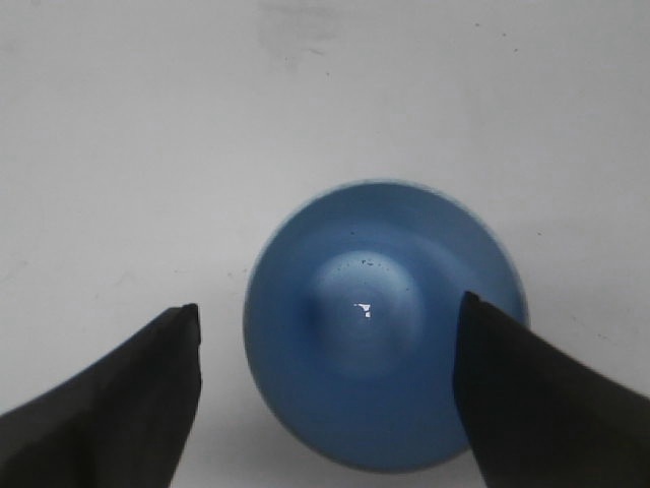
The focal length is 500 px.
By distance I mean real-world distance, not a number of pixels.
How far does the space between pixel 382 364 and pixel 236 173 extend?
10.4cm

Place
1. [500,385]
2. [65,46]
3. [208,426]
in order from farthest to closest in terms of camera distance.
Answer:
1. [65,46]
2. [208,426]
3. [500,385]

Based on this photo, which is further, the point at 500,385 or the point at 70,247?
the point at 70,247

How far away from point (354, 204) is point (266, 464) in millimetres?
118

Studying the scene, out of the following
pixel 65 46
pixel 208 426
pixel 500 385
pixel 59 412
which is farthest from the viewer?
pixel 65 46

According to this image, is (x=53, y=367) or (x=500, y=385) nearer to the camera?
(x=500, y=385)

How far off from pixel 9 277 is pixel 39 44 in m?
0.106

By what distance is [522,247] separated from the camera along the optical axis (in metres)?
0.219

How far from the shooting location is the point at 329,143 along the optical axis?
0.741 feet

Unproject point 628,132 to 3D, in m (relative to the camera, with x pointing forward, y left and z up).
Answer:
(0.228, -0.137, 0.040)

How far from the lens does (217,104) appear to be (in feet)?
0.746

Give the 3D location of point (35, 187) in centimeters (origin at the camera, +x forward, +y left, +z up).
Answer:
(21.9, 12.7, 1.5)

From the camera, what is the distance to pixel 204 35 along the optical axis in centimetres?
23.3

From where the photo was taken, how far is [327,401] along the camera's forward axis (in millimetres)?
167

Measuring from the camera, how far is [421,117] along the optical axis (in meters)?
0.228

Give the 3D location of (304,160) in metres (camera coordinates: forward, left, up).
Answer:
(0.224, 0.010, 0.028)

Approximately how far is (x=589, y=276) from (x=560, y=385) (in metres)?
0.157

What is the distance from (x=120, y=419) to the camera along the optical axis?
0.080 meters

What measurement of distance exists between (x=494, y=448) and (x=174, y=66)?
0.203m

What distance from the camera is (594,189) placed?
0.223 metres

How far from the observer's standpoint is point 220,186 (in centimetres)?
22.1

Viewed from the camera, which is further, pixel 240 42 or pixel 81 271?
pixel 240 42

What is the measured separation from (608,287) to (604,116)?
7.7 centimetres
